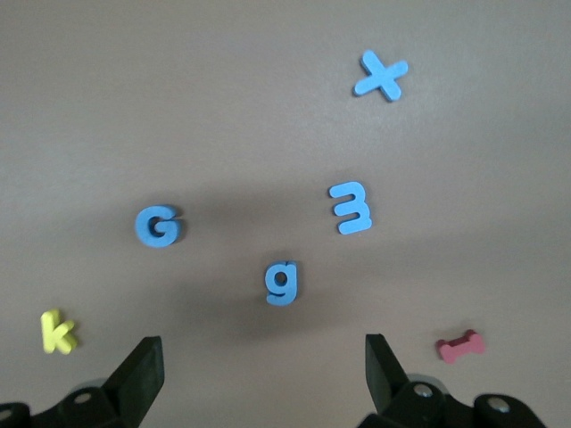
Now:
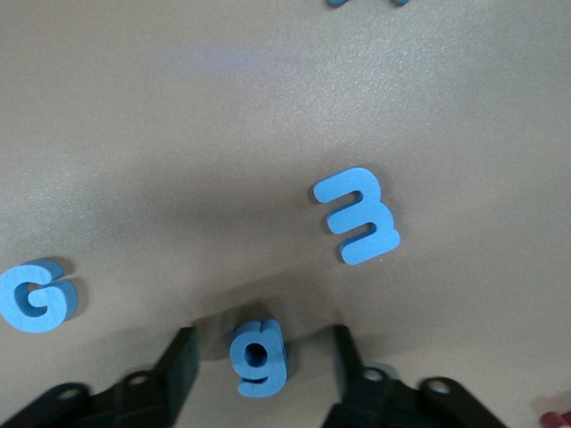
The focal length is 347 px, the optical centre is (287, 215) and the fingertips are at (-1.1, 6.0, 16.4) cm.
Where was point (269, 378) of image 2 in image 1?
[286, 294]
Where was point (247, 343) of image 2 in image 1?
[277, 271]
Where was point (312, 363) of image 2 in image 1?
[311, 289]
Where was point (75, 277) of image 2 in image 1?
[182, 219]
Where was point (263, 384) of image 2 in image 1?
[282, 297]
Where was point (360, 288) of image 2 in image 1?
[346, 249]
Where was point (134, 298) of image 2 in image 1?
[214, 236]
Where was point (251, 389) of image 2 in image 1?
[274, 299]
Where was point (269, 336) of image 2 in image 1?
[290, 269]
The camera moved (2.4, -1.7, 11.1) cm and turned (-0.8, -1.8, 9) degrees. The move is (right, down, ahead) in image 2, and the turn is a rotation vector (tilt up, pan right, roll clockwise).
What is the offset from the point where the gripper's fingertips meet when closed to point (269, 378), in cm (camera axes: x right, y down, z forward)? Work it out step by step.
In image 1: (286, 294)
Lens distortion: small
With the camera's turn undone = (286, 294) rotated by (0.8, 1.8, -9) degrees = (309, 287)
Shift in y = 287 − 378 = -91 px
Pixels from centre = 287 − 215 = 72 px
Depth = (focal length × move down − pixels from centre × move ahead) / shift = (347 × (-1.7) − 72 × 11.1) / (-91) = (-589.9 − 799.2) / (-91) = -1389.1 / (-91) = 15.3 cm
Right of the camera = (x − centre x) × depth / focal length = (269 − 287) × 15.3 / 347 = -0.8 cm
Down from the camera = (y − centre y) × depth / focal length = (378 − 215) × 15.3 / 347 = 7.2 cm
Offset = (right, down, depth) − fingertips = (-0.8, 7.2, 15.3) − (-1.1, 6.0, 16.4) = (0.3, 1.2, -1.1) cm
Between the fingers? maybe
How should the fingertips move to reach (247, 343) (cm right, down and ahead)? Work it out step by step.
In image 1: (277, 271)
Lens distortion: small
With the camera's turn undone = (277, 271) rotated by (0.8, 1.8, -9) degrees = (296, 266)
Shift in y = 266 − 343 = -77 px
Pixels from centre = 266 − 215 = 51 px
Depth = (focal length × move down − pixels from centre × move ahead) / shift = (347 × (-1.7) − 51 × 11.1) / (-77) = (-589.9 − 566.1) / (-77) = -1156 / (-77) = 15.0 cm
Right of the camera = (x − centre x) × depth / focal length = (247 − 287) × 15.0 / 347 = -1.7 cm
Down from the camera = (y − centre y) × depth / focal length = (343 − 215) × 15.0 / 347 = 5.5 cm
Offset = (right, down, depth) − fingertips = (-1.7, 5.5, 15.0) − (-1.1, 6.0, 16.4) = (-0.6, -0.5, -1.4) cm
Between the fingers? yes
